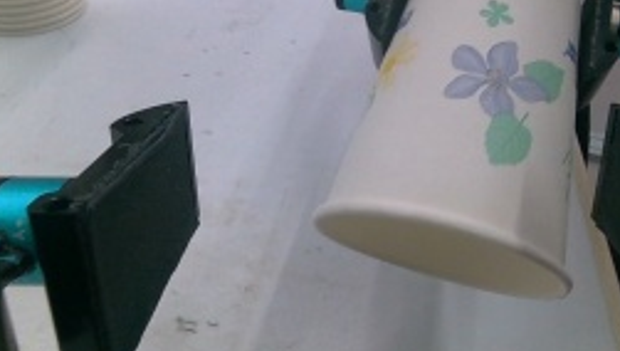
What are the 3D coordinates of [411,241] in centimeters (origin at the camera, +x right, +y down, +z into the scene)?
(2.3, 1.4, 12.0)

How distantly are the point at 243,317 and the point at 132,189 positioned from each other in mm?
142

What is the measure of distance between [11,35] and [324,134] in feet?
0.719

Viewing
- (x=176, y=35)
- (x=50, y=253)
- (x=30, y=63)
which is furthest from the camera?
(x=176, y=35)

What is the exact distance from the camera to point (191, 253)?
23.3cm

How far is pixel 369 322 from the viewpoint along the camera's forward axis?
0.693 feet

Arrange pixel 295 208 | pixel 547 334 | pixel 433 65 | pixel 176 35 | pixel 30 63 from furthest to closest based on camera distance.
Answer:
pixel 176 35 → pixel 30 63 → pixel 295 208 → pixel 547 334 → pixel 433 65

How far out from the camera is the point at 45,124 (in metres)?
0.290

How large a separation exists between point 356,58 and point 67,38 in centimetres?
18.8

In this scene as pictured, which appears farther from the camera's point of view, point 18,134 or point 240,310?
point 18,134

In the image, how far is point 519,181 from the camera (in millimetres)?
114

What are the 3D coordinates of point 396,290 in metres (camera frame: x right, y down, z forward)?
(0.036, 0.046, 0.221)

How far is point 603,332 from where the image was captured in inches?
8.20

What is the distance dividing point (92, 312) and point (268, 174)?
0.195 metres

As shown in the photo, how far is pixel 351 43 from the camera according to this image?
36.1 cm

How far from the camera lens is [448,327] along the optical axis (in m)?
0.210

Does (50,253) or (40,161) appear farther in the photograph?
(40,161)

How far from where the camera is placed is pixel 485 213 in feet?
0.359

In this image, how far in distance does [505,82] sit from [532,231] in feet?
0.120

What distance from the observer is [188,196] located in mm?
100

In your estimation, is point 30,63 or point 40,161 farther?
point 30,63

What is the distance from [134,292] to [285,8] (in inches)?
13.43

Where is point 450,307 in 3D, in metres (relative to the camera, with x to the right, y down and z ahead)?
(0.057, 0.053, 0.216)
